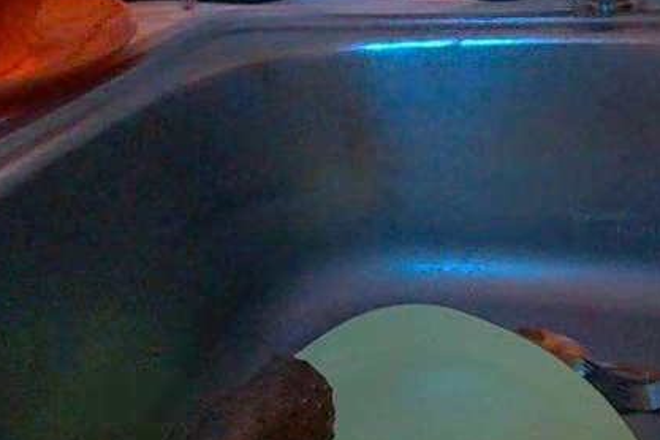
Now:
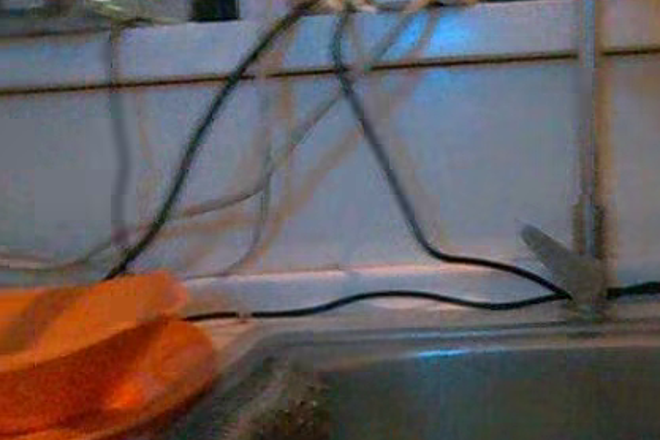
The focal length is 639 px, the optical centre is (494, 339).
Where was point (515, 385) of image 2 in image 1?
[504, 93]
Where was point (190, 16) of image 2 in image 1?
out of view
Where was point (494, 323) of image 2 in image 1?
[487, 15]
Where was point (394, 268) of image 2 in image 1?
out of view
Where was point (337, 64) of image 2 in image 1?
out of view
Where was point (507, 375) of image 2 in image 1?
[495, 80]
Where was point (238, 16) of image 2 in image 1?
out of view
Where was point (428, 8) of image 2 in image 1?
out of view
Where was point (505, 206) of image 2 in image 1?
out of view
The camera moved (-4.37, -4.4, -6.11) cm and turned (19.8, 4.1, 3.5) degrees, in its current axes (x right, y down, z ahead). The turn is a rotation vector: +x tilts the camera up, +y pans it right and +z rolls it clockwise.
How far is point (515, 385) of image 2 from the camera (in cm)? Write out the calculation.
Same point in image 1: (504, 93)
Lens distortion: small
With the camera's turn undone = (504, 93) rotated by (-19.8, -4.1, -3.5) degrees = (451, 326)
Parallax in x = 451 - 515 = -64 px
Pixels from centre = 451 - 494 = -43 px
Depth = (focal length × move right - pixels from centre × move ahead) / parallax = (639 × (-4.37) - (-43) × (-6.11)) / (-64) = (-2792.43 - 262.73) / (-64) = -3055.16 / (-64) = 47.7 cm
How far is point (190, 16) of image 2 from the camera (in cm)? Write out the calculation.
Same point in image 1: out of view, so can't triangulate
Estimated depth ≈ 52.6 cm
